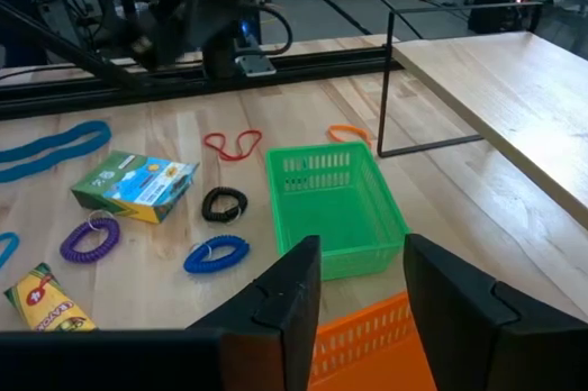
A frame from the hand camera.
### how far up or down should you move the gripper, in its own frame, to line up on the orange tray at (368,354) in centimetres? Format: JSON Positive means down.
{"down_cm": 16.1}

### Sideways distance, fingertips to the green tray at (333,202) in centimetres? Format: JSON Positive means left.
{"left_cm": 1.4}

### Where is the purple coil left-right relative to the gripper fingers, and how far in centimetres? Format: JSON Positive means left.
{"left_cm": 24.8}

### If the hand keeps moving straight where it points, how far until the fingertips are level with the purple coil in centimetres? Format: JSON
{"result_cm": 24.4}

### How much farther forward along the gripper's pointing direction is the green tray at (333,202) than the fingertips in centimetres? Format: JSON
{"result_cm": 29.4}

